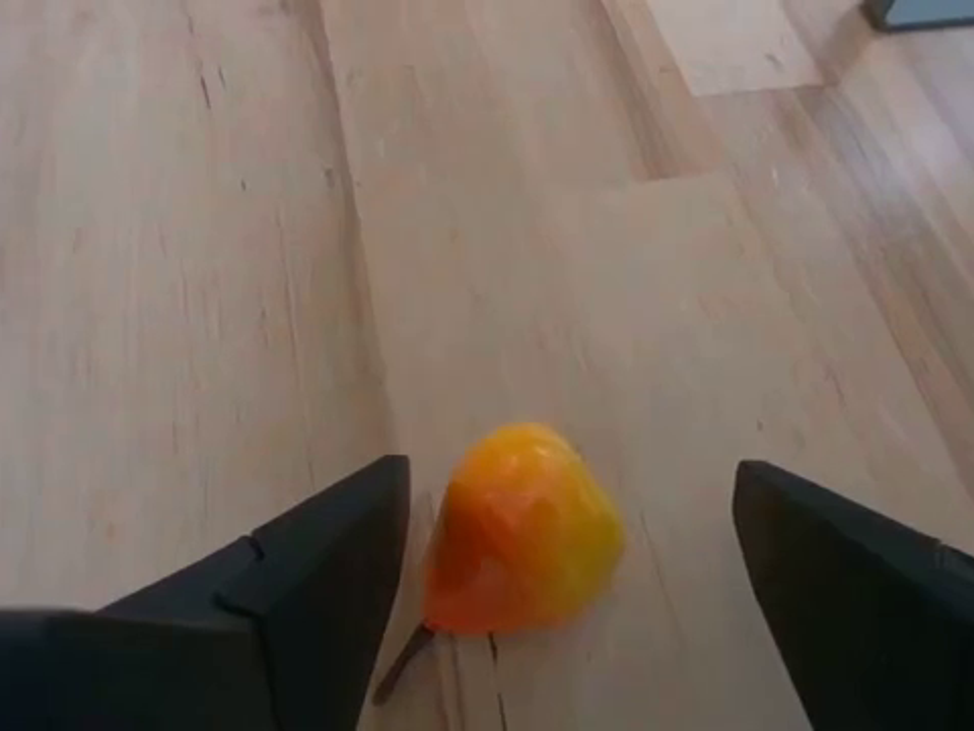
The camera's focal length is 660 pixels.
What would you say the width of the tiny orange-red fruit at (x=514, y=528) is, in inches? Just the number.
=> 1.3
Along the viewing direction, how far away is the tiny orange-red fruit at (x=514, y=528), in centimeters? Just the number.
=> 10.4
